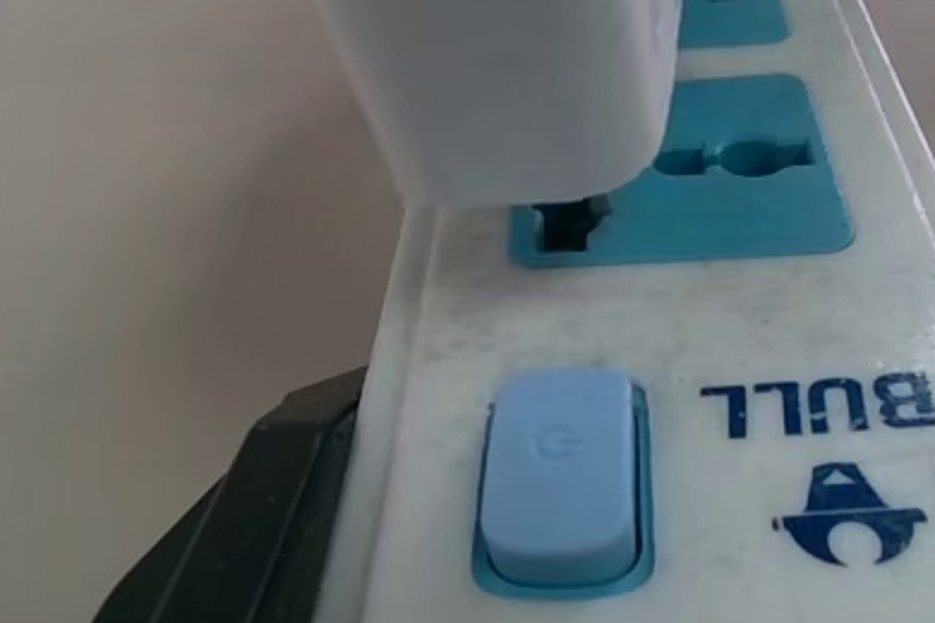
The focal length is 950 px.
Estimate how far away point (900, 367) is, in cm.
7.3
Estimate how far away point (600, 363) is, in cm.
7.5
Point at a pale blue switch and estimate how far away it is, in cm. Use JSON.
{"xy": [559, 516], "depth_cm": 6.3}
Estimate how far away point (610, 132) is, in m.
0.07
